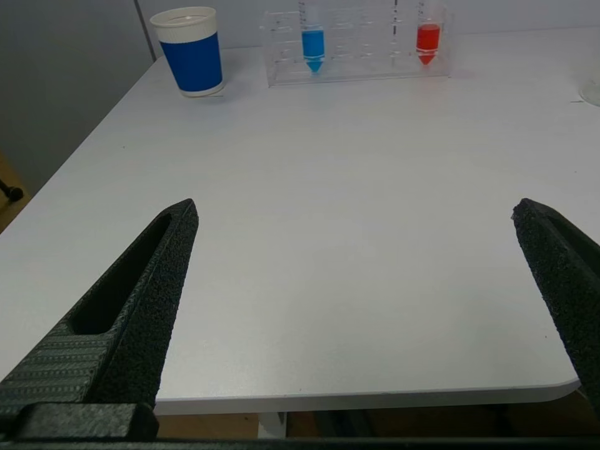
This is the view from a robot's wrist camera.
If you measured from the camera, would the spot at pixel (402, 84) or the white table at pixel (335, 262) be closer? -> The white table at pixel (335, 262).
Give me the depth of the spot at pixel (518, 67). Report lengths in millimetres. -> 510 millimetres.
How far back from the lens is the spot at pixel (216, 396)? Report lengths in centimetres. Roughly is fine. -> 22 centimetres.
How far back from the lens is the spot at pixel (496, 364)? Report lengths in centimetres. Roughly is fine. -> 22 centimetres.
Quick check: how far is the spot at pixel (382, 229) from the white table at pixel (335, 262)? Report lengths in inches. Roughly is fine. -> 2 inches.
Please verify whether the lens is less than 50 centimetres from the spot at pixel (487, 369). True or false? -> True.
